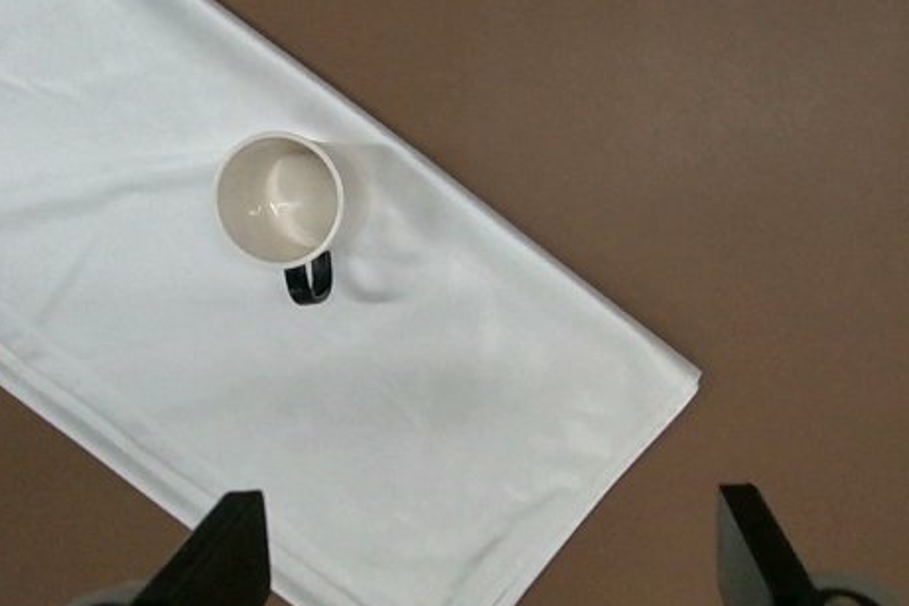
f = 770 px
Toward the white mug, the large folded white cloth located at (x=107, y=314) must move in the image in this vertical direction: up.
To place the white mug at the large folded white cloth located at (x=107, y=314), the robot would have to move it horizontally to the left in the image.
